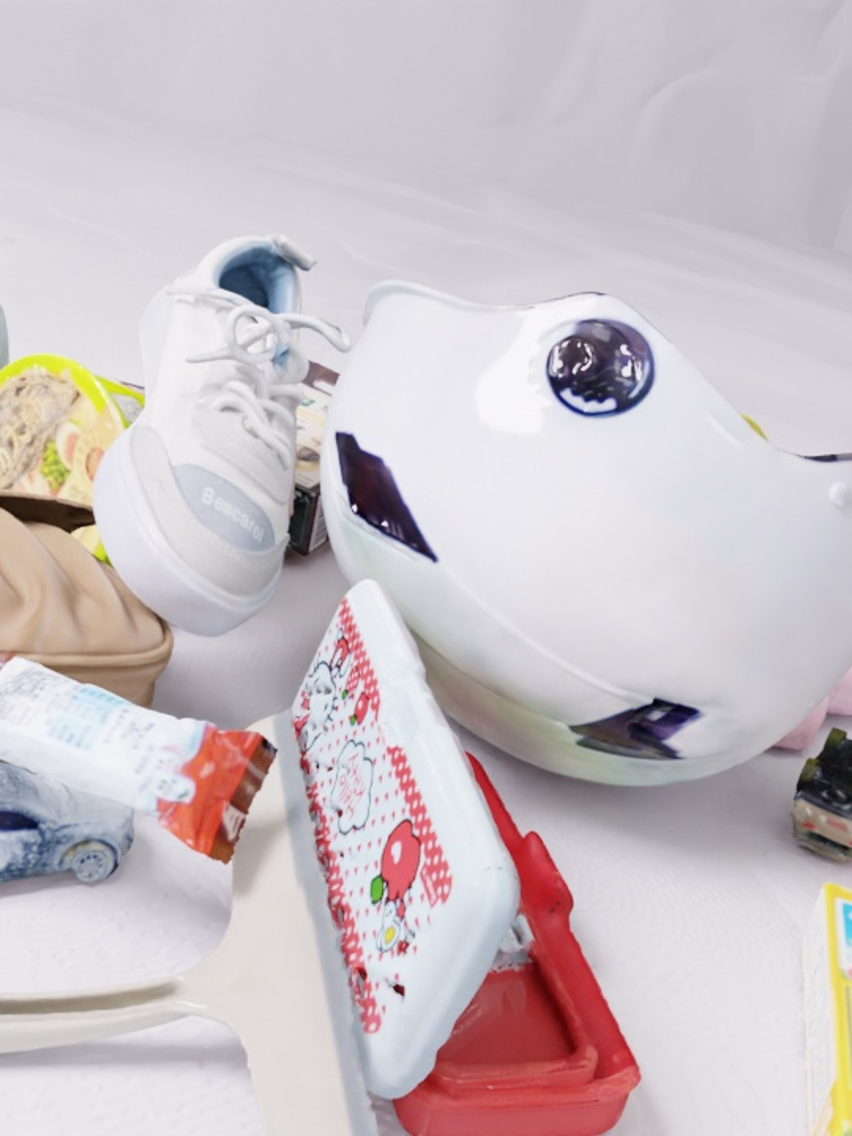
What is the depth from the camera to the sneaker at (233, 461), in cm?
62.2
